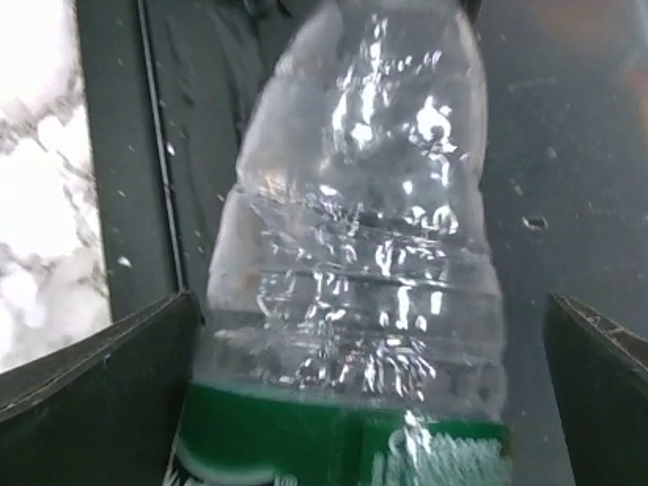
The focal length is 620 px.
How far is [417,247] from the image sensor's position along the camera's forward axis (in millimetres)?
124

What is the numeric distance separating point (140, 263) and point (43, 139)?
0.249 feet

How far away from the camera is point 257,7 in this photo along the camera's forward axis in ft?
1.254

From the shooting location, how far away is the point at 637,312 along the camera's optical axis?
1.566 ft

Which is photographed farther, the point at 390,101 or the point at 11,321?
the point at 11,321

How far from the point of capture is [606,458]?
0.101 meters

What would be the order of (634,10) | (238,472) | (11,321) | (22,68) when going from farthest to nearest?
(634,10) → (22,68) → (11,321) → (238,472)

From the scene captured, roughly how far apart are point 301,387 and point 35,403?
44 millimetres

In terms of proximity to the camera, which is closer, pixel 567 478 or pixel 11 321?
pixel 11 321

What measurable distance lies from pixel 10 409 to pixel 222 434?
4.2 centimetres

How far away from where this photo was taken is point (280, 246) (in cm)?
12.7

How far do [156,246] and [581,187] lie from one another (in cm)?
33.3

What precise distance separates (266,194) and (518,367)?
1.070 feet

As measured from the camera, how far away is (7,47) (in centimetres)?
31.7

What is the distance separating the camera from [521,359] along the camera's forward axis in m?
0.412

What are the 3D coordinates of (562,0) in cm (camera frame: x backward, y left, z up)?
(-52.0, -21.1, 21.5)

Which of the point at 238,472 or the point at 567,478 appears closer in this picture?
the point at 238,472

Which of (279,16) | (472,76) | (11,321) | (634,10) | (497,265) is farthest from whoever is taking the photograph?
(634,10)

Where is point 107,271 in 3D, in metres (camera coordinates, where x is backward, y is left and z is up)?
(-0.317, 0.106, -0.014)

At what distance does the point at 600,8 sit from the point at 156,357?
1.836ft

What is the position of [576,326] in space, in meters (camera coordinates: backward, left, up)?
(-0.118, -0.050, -0.017)

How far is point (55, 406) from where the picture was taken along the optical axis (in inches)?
3.70

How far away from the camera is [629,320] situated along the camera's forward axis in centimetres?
47.1
